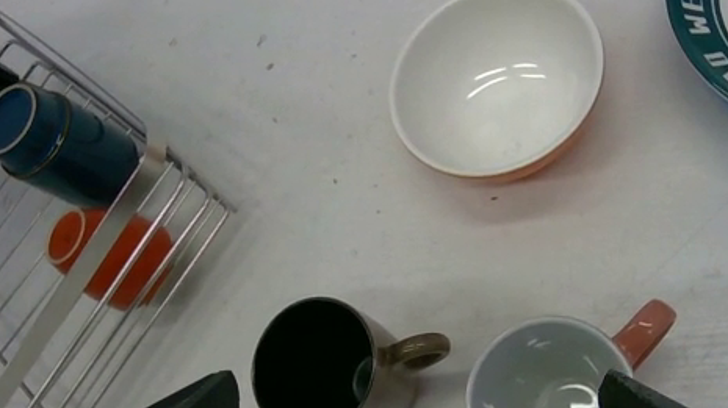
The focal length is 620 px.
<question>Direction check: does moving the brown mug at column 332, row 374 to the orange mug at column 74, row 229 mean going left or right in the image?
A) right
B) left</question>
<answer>B</answer>
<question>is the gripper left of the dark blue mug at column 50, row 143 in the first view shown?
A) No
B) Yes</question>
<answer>A</answer>
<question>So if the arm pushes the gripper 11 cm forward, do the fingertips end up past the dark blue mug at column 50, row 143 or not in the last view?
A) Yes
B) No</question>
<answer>B</answer>
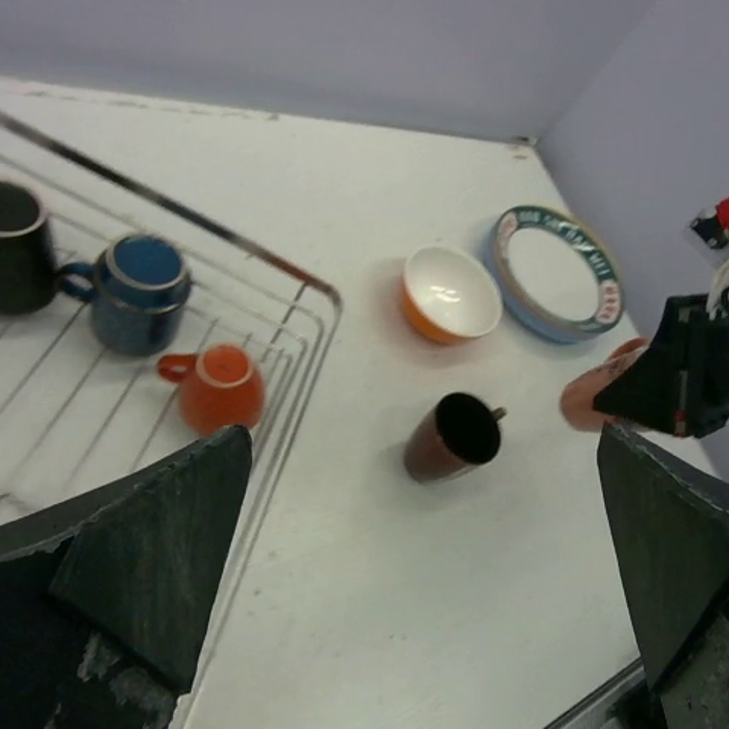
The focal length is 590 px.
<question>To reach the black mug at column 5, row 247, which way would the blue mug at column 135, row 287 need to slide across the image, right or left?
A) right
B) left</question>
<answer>B</answer>
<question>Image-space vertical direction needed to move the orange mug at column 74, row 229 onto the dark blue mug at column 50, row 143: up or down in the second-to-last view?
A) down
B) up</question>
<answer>B</answer>
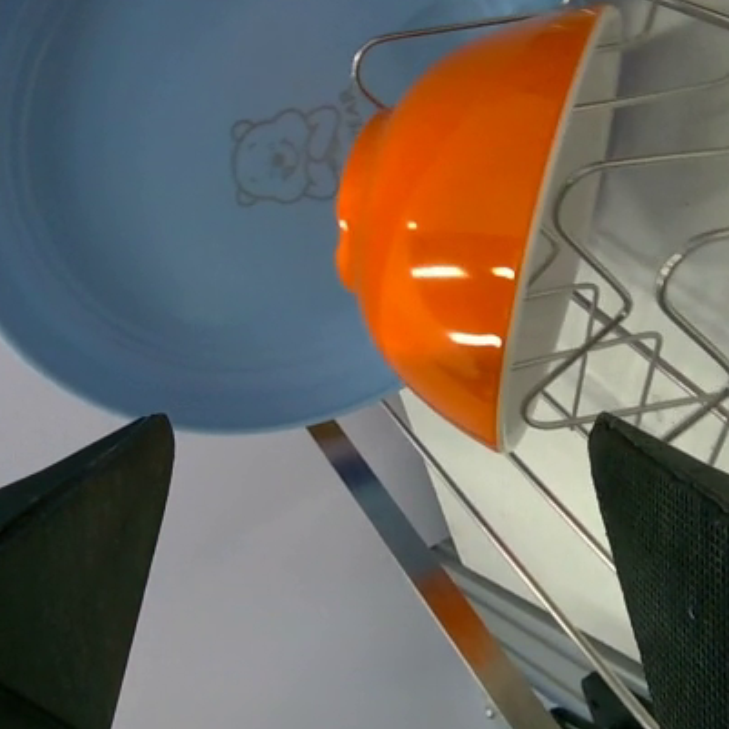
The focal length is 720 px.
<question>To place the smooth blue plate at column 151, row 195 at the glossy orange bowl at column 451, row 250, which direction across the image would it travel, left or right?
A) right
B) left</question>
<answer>A</answer>
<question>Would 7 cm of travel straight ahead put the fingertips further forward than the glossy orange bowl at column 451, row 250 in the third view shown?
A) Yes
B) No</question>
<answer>A</answer>
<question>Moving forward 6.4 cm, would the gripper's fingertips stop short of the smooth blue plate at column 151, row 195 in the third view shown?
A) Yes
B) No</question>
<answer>A</answer>
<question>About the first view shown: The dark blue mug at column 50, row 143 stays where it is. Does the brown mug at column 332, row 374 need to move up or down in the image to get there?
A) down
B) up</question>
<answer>B</answer>
